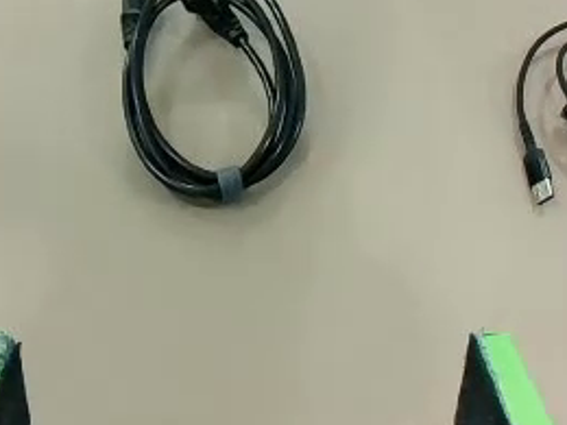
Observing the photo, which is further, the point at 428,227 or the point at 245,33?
the point at 245,33

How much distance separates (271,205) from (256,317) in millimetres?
69

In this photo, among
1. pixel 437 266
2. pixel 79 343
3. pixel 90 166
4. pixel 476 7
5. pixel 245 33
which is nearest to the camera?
pixel 79 343

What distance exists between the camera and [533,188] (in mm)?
448

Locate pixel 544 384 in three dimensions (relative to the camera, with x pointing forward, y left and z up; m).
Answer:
(0.389, -0.135, -0.090)

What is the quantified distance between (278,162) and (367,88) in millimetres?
91

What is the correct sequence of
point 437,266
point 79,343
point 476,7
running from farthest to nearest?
point 476,7 > point 437,266 > point 79,343

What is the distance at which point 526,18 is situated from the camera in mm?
534

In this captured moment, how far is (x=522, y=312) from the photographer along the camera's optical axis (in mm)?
411

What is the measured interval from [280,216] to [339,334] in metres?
0.077

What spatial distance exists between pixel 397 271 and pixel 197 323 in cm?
11.1

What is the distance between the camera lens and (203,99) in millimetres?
487

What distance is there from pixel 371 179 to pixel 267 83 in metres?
0.089

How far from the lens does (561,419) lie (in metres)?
0.379

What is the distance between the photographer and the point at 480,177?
459 mm

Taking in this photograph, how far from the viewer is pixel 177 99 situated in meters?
0.487

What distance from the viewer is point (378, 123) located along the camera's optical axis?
0.479 meters

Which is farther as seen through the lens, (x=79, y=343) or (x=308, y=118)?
(x=308, y=118)

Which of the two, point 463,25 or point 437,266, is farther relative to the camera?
point 463,25

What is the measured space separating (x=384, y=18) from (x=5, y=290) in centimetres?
30.7

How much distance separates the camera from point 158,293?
41.4 cm

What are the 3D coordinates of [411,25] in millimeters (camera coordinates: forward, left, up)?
(526, -89, 127)

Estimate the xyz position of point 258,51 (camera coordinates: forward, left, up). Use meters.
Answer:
(0.508, 0.016, 0.105)
